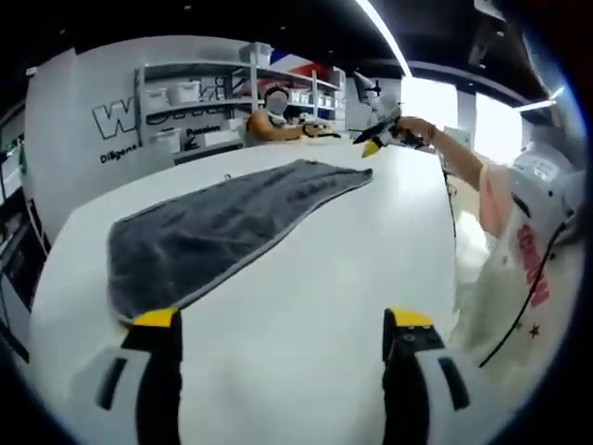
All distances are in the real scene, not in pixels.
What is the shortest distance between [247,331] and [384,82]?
723.1cm

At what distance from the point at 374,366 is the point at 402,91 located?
23.040ft

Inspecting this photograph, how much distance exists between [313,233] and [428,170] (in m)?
0.859

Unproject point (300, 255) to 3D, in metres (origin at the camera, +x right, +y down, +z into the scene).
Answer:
(0.011, 0.045, 0.265)

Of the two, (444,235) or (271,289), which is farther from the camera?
(444,235)

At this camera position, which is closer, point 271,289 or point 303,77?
point 271,289

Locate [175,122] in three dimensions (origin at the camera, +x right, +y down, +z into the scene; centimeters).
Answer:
(-177.2, -151.6, 229.4)

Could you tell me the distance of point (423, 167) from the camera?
833mm

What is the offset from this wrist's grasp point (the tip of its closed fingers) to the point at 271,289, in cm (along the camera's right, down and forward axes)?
(-2.0, 2.5, 8.7)

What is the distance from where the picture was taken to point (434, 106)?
12.853 ft

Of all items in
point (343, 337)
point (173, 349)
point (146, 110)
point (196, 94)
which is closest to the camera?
point (173, 349)

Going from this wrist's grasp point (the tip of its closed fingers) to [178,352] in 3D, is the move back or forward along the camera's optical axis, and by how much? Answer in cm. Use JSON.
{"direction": "back", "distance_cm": 5.2}

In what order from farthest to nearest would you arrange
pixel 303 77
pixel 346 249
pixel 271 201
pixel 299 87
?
pixel 299 87 > pixel 303 77 > pixel 271 201 > pixel 346 249

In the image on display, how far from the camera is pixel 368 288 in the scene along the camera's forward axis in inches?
8.14

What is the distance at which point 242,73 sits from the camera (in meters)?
2.695

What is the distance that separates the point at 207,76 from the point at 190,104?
1.322 m

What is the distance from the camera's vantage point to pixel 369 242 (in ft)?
0.938

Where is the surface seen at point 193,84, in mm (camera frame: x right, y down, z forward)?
(-1177, -1637, 1666)

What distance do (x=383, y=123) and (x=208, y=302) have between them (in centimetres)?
55.9

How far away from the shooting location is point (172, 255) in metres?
0.240

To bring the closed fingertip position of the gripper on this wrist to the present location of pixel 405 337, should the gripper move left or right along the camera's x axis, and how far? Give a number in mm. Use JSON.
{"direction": "right", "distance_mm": 54}

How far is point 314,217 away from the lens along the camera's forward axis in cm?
35.9

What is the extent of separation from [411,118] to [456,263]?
0.397 metres

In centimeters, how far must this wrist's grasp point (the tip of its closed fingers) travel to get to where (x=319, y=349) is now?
7.1

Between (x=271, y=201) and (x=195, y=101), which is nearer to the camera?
(x=271, y=201)

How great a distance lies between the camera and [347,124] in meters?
5.490

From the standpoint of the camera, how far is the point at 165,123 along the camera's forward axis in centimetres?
215.9
